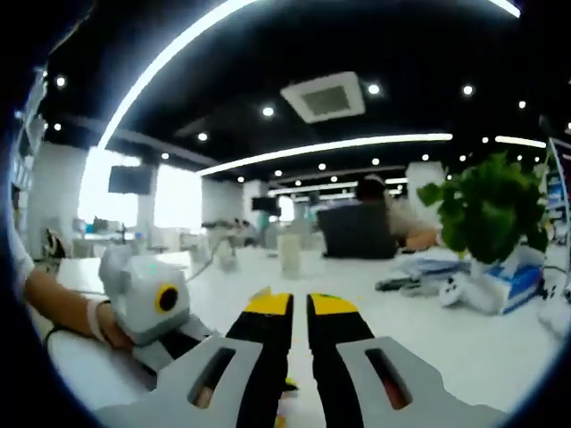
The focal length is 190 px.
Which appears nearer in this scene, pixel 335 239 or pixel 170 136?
pixel 335 239

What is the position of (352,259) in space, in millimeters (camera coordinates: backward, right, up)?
(-783, 244, -224)

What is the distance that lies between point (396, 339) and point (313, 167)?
242.43 inches

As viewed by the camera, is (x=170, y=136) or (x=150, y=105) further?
(x=170, y=136)

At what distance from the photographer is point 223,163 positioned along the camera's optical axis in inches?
210.90

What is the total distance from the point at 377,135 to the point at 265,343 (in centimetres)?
473.2

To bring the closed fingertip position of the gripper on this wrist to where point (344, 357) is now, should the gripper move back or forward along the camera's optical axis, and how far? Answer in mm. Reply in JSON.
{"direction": "back", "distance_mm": 80}

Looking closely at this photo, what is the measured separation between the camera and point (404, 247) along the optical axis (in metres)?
0.967

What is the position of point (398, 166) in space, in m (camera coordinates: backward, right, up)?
(-5.530, 3.349, 1.372)

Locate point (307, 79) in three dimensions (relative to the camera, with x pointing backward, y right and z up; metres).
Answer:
(-2.072, 0.138, 1.674)

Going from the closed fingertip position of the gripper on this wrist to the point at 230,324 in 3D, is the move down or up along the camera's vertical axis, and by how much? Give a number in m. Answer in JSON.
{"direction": "down", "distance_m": 0.136}

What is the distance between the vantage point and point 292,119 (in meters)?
3.485

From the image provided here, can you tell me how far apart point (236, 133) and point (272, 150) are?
4.113ft

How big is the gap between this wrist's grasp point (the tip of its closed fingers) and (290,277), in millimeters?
443

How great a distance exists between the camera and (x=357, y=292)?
0.391m

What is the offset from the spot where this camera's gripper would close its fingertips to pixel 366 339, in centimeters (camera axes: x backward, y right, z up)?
(7.1, 1.6, 0.4)

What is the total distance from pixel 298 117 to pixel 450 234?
3.579m

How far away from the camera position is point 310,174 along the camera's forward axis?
615.3cm

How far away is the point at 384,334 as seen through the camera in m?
0.203

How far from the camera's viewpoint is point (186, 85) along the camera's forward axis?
2065 mm

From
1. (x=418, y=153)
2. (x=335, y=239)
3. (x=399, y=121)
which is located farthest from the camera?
(x=418, y=153)

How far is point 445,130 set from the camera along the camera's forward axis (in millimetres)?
3235

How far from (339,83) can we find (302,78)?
1.662ft

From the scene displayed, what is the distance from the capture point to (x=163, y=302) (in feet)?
0.360

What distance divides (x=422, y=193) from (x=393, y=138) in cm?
440.0

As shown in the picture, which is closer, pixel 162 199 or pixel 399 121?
pixel 399 121

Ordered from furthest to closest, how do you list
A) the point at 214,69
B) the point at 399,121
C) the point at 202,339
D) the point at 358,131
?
the point at 358,131 > the point at 399,121 > the point at 214,69 > the point at 202,339
